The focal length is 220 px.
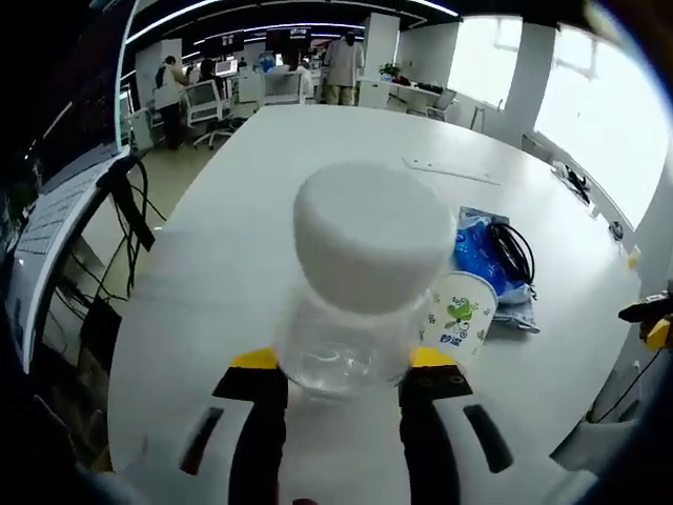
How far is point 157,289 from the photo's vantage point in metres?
0.20

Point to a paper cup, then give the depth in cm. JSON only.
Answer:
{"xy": [459, 316], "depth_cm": 15.4}

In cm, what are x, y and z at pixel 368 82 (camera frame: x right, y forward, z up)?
(34.9, 238.5, 229.6)

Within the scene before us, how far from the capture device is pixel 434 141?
2.014 ft

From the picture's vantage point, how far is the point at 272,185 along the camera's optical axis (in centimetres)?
35.0

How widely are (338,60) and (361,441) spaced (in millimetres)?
2874

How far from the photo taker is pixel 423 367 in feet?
0.27

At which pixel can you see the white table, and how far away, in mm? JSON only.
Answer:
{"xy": [242, 211], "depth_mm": 299}

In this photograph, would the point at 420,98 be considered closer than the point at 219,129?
No

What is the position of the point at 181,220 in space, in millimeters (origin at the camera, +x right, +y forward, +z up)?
(-253, 278, 47)

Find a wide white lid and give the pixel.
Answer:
[373, 247]

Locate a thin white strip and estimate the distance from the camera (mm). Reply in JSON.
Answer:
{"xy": [453, 168], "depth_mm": 480}

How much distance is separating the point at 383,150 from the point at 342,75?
234.7cm

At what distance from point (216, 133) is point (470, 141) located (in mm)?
2890

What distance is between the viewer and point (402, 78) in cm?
262.0

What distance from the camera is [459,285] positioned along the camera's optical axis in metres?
0.17

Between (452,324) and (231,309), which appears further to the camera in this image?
(231,309)

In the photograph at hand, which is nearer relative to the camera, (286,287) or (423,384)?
(423,384)

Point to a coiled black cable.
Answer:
(513,247)

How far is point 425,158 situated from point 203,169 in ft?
1.70

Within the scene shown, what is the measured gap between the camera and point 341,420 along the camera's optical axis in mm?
143

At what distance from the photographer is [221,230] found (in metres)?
0.27

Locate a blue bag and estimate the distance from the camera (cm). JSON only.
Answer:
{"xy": [478, 247], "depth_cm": 26.0}
